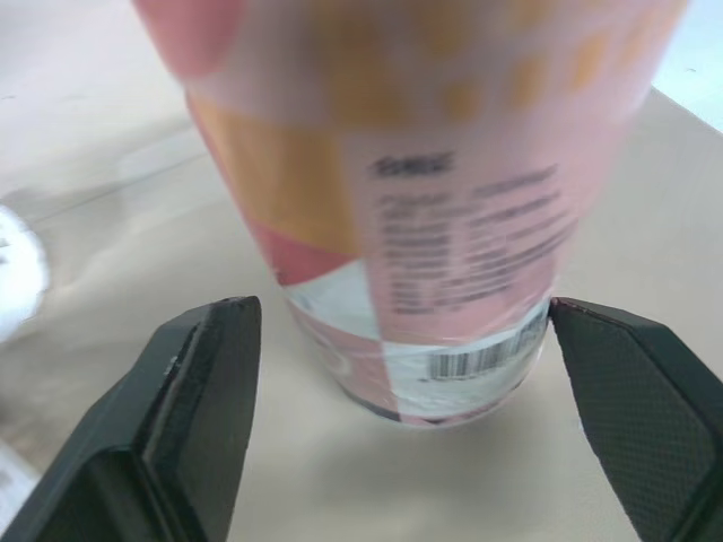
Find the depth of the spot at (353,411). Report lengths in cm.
roughly 10.9 centimetres
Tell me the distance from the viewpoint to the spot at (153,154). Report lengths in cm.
roughly 17.6 centimetres
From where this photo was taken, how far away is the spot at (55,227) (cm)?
roughly 16.5 centimetres
